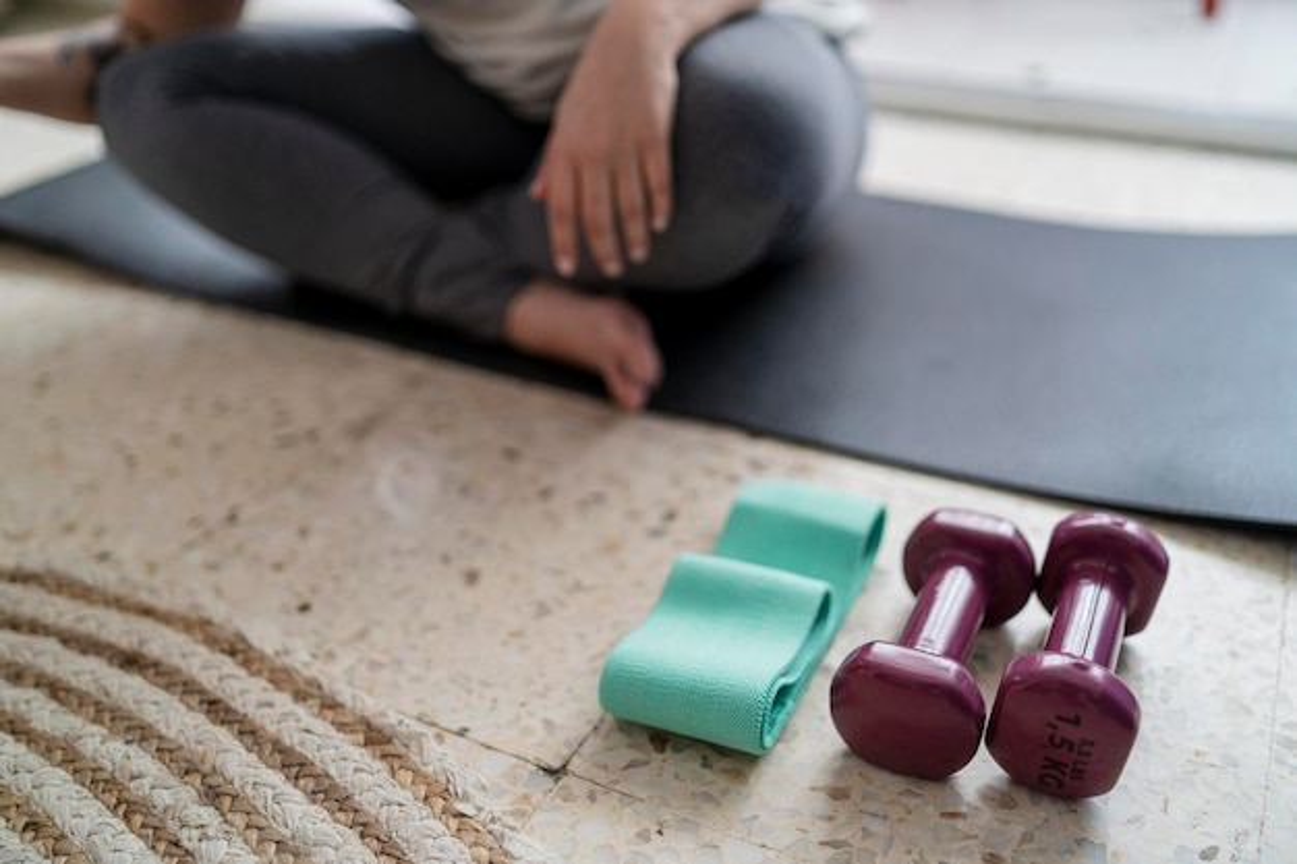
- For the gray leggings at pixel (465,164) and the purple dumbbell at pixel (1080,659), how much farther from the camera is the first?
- 49.6 centimetres
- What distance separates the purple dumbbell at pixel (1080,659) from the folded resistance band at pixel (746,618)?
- 20.4 centimetres
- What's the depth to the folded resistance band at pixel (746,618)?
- 111.6 centimetres
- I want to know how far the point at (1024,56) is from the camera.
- 191.8 centimetres
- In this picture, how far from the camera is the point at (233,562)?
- 122.1 centimetres
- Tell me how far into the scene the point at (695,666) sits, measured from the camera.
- 107.6 centimetres
